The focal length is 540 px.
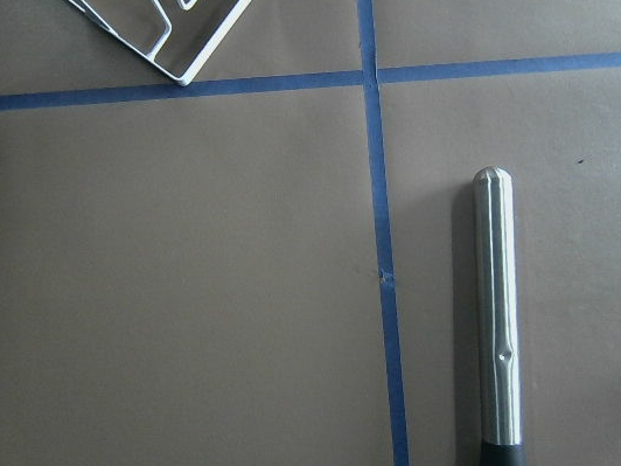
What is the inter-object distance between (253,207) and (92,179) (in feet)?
0.350

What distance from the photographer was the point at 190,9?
1.170 ft

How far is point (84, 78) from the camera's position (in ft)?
1.173

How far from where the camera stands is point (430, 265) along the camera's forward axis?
0.359m

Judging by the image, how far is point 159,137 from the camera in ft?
1.176

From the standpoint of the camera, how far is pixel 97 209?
0.358 meters

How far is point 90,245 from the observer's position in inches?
14.07

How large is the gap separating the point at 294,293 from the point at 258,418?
8.4 centimetres

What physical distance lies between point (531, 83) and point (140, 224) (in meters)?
0.277

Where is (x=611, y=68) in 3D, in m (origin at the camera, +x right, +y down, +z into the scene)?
(0.204, -0.112, 0.361)

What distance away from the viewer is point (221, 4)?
1.170ft

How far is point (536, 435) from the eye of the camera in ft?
1.177

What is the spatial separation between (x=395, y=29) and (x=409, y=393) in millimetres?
242

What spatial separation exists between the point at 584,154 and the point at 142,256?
0.301 meters

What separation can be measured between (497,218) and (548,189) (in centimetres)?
4.7

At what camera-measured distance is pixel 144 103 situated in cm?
35.8

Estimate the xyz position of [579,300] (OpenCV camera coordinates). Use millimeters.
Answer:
(180, 45, 360)

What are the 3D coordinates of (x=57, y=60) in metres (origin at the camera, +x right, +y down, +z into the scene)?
(-0.166, -0.114, 0.358)
